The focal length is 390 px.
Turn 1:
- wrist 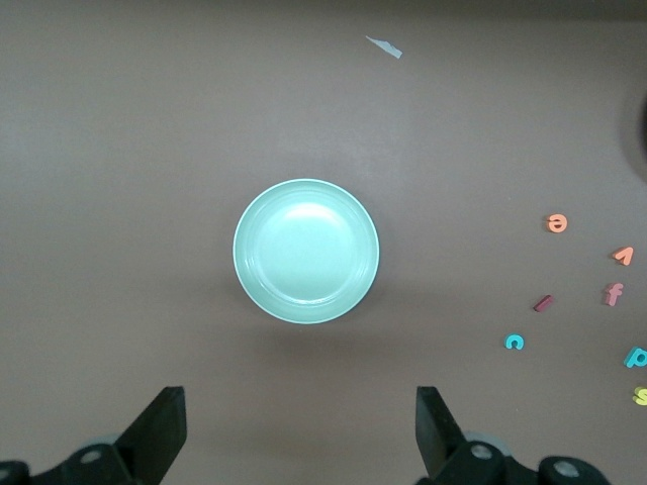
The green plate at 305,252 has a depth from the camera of 22in.
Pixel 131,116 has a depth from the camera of 21in.
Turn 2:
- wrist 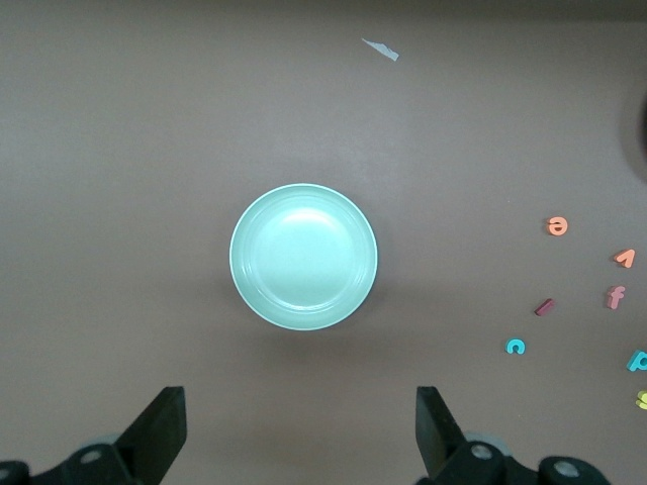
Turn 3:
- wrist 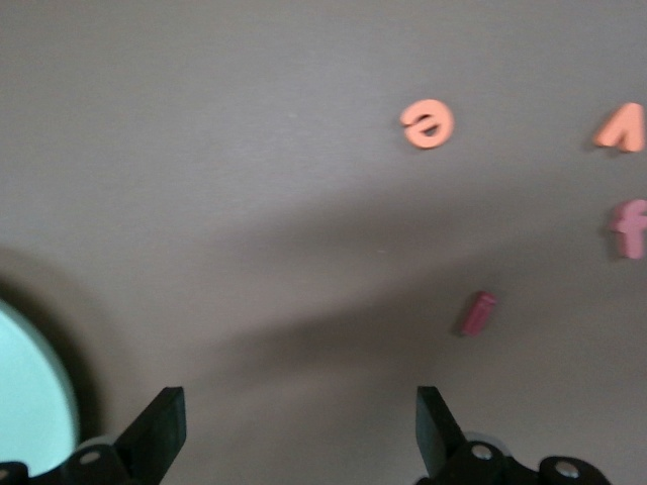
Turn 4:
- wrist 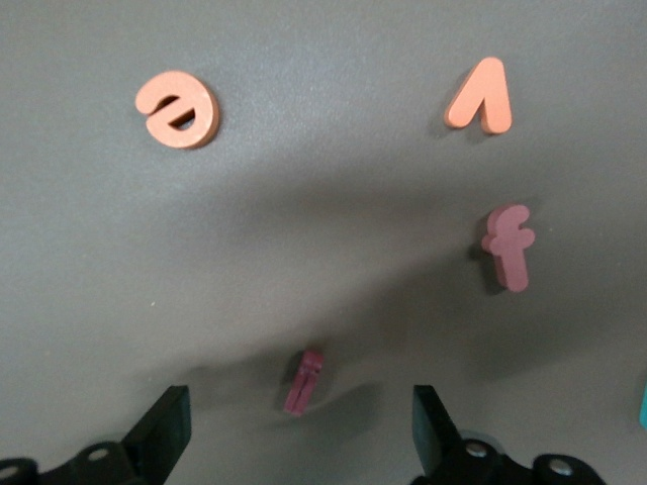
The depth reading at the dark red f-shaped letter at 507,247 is 6in.
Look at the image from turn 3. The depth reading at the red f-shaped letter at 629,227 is 9in.
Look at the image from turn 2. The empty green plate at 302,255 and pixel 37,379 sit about 17in from each other.
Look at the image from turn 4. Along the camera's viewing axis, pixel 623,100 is 6in out.
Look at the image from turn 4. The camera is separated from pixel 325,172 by 6in.
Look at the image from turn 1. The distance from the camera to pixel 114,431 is 23in.
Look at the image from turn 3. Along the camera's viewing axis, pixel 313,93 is 9in out.
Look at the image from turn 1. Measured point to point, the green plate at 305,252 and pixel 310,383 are 8in apart.
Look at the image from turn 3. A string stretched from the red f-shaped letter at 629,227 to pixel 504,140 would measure 3in.
